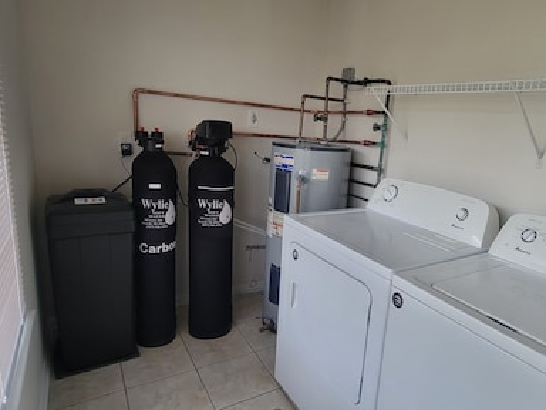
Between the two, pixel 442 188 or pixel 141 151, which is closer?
pixel 442 188

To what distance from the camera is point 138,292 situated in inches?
92.3

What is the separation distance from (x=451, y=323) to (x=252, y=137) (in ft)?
6.75

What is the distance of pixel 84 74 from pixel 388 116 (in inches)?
68.1

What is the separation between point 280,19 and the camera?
2695 millimetres

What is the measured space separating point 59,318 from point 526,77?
2.49 m

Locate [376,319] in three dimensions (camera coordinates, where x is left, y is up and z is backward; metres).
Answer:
(-0.37, -0.40, -1.31)

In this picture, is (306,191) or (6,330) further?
(306,191)

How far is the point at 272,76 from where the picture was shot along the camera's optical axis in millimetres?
2759

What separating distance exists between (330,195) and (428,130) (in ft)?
2.27

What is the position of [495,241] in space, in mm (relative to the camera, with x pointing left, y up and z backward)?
(-914, -149, -1466)

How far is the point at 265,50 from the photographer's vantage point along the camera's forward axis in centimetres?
270

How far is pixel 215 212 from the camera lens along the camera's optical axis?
7.59 feet

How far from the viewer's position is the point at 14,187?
5.29 feet

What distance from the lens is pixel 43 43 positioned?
220 centimetres

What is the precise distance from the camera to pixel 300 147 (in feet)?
7.33

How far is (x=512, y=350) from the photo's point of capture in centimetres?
87

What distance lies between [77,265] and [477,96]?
213 centimetres

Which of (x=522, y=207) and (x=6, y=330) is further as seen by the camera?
(x=522, y=207)

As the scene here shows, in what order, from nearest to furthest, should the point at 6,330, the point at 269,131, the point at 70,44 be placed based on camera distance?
the point at 6,330, the point at 70,44, the point at 269,131

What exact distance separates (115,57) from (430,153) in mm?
1867

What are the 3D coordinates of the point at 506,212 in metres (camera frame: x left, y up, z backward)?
(-1.08, -0.04, -1.63)

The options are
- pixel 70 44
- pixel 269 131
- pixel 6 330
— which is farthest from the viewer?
pixel 269 131
